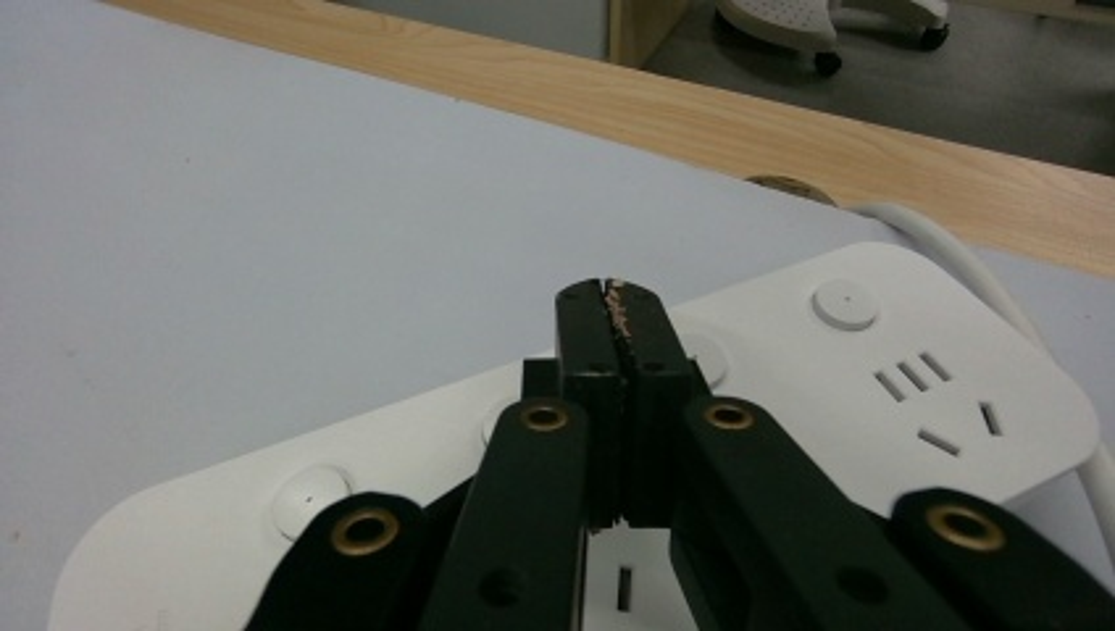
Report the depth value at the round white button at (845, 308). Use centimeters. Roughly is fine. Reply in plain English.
In this image, the depth of the round white button at (845, 308) is roughly 13 cm.
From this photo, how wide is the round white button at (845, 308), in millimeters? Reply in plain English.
Measured across, the round white button at (845, 308) comes to 15 mm.
